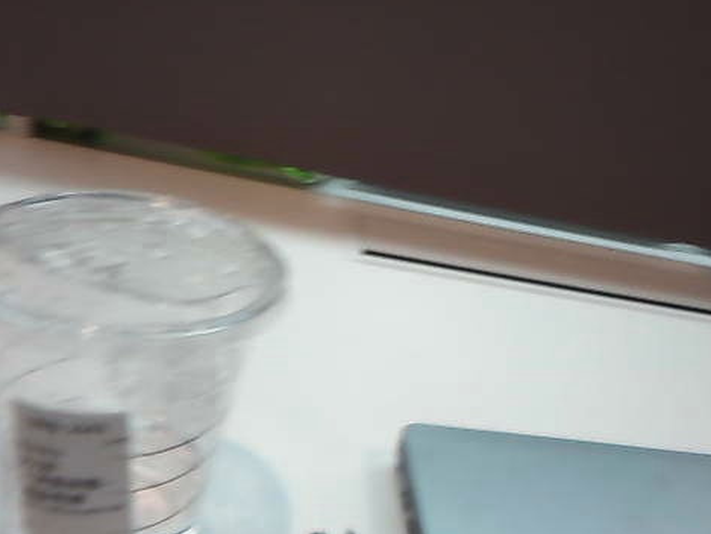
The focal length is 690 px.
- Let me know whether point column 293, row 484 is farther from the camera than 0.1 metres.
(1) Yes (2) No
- (1) Yes
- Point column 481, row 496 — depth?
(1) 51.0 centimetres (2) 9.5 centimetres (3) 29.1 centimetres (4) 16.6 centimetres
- (3) 29.1 centimetres
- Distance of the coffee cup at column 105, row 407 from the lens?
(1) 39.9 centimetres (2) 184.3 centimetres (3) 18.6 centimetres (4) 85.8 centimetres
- (3) 18.6 centimetres
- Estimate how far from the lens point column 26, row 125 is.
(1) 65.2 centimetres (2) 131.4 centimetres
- (1) 65.2 centimetres
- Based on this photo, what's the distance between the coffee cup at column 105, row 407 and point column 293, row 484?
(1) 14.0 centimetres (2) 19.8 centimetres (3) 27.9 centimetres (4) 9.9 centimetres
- (1) 14.0 centimetres
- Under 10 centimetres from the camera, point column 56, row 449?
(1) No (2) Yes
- (1) No
